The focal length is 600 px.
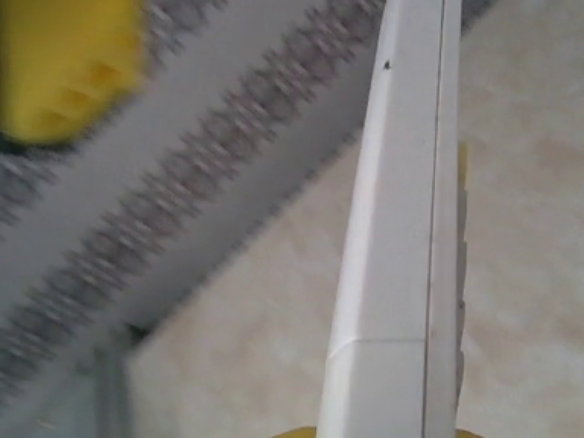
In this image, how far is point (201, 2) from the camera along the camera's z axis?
22.83 inches

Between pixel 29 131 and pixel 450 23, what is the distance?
142 millimetres

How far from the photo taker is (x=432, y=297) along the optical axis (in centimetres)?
7.0

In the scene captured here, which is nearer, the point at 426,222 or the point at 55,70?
the point at 426,222

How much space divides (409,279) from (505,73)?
19.22 inches

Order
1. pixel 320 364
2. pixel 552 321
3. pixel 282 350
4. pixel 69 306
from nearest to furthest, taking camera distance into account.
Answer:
pixel 552 321
pixel 320 364
pixel 282 350
pixel 69 306

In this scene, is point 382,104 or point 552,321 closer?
point 382,104

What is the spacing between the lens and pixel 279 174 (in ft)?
2.236

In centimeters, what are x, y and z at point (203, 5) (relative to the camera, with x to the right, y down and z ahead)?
(-8.2, -20.1, 58.0)

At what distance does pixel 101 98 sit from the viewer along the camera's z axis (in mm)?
197

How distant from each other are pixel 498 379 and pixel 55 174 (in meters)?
0.467

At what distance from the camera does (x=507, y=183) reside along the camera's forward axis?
1.425 ft

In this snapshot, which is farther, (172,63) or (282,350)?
(172,63)

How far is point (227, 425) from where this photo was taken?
492mm

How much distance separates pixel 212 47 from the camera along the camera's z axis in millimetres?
601

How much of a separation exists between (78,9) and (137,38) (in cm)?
2.0

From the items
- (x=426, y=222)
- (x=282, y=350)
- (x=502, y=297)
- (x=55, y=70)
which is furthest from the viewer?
(x=282, y=350)

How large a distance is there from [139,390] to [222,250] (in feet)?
0.587

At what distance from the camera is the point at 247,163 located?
666mm

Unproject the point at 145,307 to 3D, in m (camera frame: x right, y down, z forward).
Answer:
(-0.168, 0.104, 0.714)

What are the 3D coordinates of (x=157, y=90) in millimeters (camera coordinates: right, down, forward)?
(-130, -125, 605)

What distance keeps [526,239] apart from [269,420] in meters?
0.237

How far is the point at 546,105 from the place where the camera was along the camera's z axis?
451 mm
